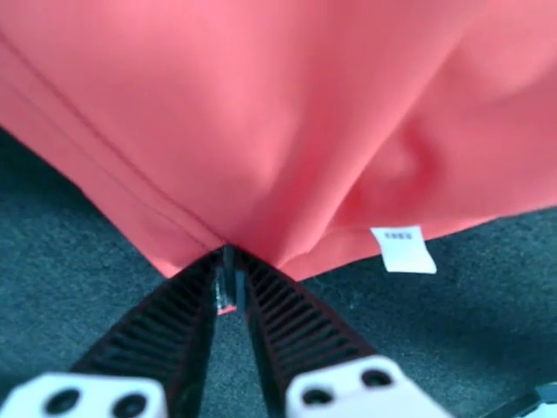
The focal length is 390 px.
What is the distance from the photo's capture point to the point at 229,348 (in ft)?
0.639

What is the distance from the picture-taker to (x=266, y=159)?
0.406 ft

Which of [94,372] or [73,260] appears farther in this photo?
[73,260]

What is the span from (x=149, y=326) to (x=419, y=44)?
96mm

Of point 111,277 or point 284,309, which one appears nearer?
point 284,309

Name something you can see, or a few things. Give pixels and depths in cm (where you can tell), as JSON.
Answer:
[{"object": "red cloth", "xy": [261, 112], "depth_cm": 11.6}, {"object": "small white tag", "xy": [403, 251]}]

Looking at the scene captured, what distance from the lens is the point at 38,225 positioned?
0.158 m

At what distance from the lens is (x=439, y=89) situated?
4.35 inches

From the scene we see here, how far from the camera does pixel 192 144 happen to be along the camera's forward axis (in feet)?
0.399

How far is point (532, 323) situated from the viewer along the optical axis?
0.162m

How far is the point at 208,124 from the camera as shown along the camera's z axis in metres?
0.118

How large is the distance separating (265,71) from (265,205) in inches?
1.69

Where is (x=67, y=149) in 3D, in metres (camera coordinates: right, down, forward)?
(-0.065, -0.017, 0.127)

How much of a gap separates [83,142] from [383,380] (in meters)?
0.108

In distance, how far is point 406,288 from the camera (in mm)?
159

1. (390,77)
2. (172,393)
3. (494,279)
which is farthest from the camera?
(494,279)

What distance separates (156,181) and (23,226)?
7.0cm

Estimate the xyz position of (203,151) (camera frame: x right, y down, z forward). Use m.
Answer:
(-0.020, -0.016, 0.123)
